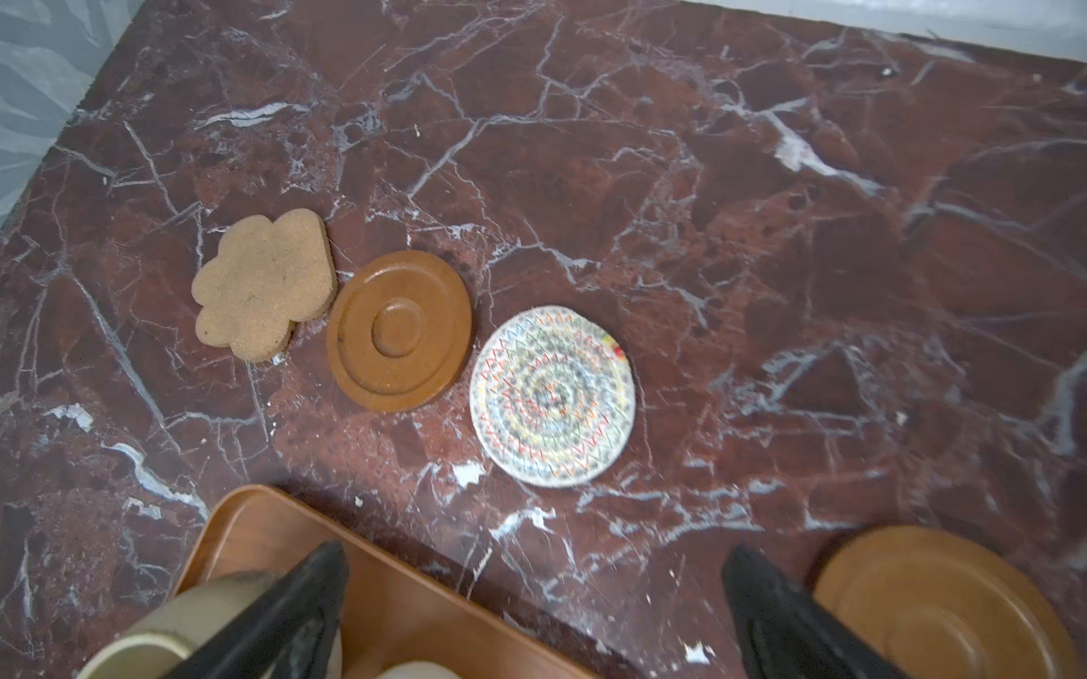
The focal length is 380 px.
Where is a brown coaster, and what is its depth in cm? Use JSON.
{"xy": [402, 309], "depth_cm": 27.8}
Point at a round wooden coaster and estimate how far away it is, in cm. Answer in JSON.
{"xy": [923, 592], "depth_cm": 18.8}
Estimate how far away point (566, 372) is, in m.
0.24
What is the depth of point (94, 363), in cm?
32.5
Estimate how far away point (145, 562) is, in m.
0.28
